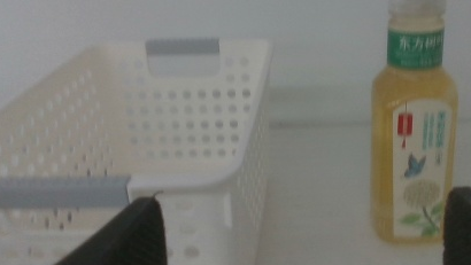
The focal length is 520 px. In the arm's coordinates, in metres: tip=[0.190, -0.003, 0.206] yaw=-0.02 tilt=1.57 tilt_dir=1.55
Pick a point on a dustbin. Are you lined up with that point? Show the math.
Dustbin: pixel (103, 165)
Going straight down, the gripper lands: below the picture
Error right in the picture ≈ -0.189 m
Error up in the picture ≈ 0.361 m
Picture right, in the arm's axes = (cos(yaw), sin(yaw)) = (cos(-0.02), sin(-0.02)) = (1.000, -0.020)
Picture up, in the arm's axes = (-sin(yaw), cos(yaw)) = (0.020, 1.000)
Move = error right × picture right + error up × picture up = -0.189 × (1.000, -0.020) + 0.361 × (0.020, 1.000) = (-0.182, 0.365) m
Goal = tip + move = (0.190, -0.003) + (-0.182, 0.365) = (0.008, 0.362) m
Distance to move = √((-0.182)² + 0.365²) = 0.408 m
Lined up (within 0.02 m)? 0.408 ≥ 0.02, so no
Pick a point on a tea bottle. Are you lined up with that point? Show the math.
Tea bottle: pixel (415, 119)
Going straight down, the gripper lands: below the picture
Error right in the picture ≈ 0.088 m
Error up in the picture ≈ 0.242 m
Picture right, in the arm's axes = (cos(yaw), sin(yaw)) = (cos(-0.02), sin(-0.02)) = (1.000, -0.020)
Picture up, in the arm's axes = (-sin(yaw), cos(yaw)) = (0.020, 1.000)
Move = error right × picture right + error up × picture up = 0.088 × (1.000, -0.020) + 0.242 × (0.020, 1.000) = (0.093, 0.240) m
Goal = tip + move = (0.190, -0.003) + (0.093, 0.240) = (0.283, 0.237) m
Distance to move = √(0.093² + 0.240²) = 0.257 m
Lined up (within 0.02 m)? 0.257 ≥ 0.02, so no
